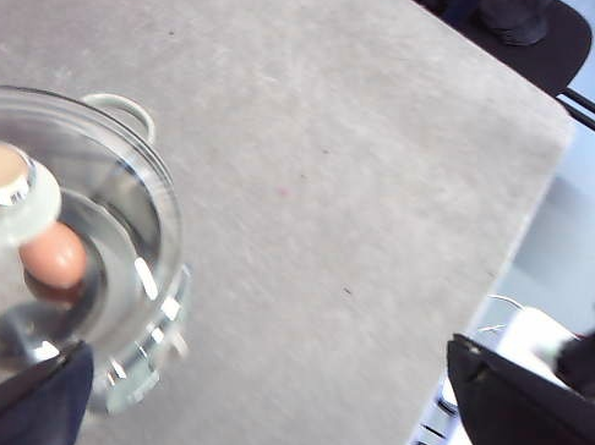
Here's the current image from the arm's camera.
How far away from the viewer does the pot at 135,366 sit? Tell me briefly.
Roughly 0.361 metres from the viewpoint.
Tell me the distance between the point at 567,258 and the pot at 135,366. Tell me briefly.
About 1.790 metres apart.
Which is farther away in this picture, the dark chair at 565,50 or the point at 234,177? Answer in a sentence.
My answer is the dark chair at 565,50.
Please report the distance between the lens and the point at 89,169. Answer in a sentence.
I'd estimate 0.443 metres.
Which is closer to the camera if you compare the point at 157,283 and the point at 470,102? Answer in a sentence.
That would be the point at 157,283.
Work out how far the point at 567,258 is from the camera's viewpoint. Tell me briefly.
Maybe 1.856 metres.
